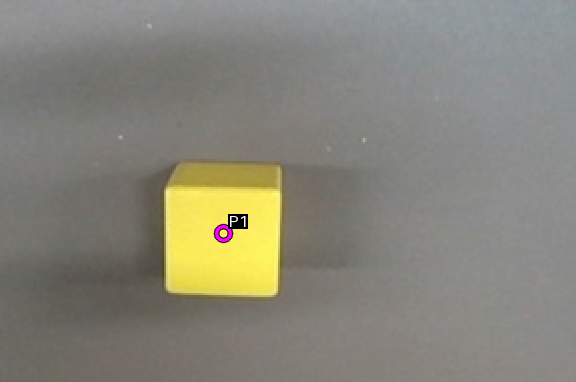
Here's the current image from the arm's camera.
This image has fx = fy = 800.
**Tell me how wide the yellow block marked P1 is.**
approximately 5.1 cm

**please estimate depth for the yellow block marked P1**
approximately 35.2 cm

